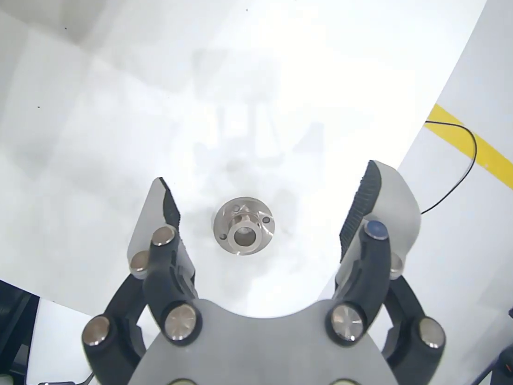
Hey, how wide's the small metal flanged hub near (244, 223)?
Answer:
Around 5.4 centimeters
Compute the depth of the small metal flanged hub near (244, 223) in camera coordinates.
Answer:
Around 18.6 centimeters
